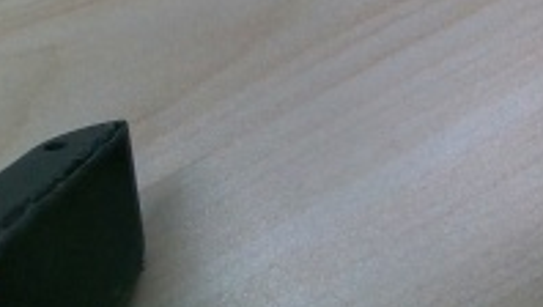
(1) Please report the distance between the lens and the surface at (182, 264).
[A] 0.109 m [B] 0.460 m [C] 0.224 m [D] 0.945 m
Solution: A
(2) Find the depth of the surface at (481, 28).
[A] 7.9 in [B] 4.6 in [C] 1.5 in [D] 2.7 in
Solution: B
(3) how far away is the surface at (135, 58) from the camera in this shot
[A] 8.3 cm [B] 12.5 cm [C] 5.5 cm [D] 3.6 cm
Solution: B
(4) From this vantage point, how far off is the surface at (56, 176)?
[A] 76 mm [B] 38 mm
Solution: A
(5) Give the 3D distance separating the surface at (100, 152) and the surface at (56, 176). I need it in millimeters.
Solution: 8 mm
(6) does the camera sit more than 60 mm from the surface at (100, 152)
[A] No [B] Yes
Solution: B
